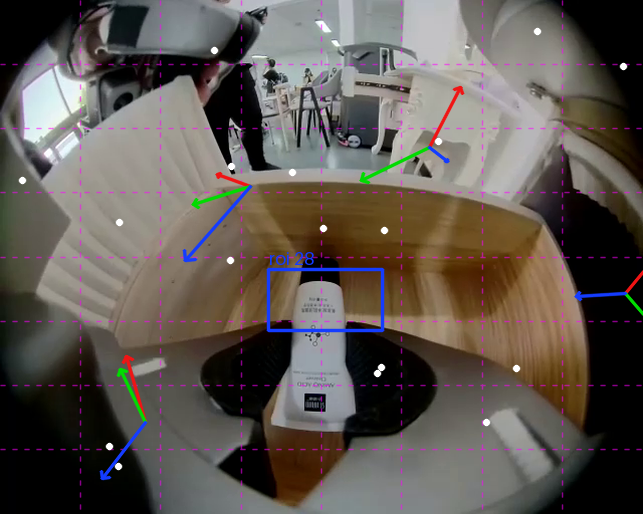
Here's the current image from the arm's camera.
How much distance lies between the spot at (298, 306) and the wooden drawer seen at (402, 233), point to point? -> approximately 0.091m
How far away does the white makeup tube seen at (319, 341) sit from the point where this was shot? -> approximately 0.087m
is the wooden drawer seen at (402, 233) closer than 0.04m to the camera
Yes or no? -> no
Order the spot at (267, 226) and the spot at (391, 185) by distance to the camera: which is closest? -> the spot at (391, 185)
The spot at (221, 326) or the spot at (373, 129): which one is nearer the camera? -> the spot at (221, 326)
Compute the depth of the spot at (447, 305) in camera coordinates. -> approximately 0.125m
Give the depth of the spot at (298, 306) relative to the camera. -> approximately 0.100m
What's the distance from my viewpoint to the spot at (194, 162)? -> approximately 0.070m
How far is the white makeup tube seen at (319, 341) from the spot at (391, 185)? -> approximately 0.101m
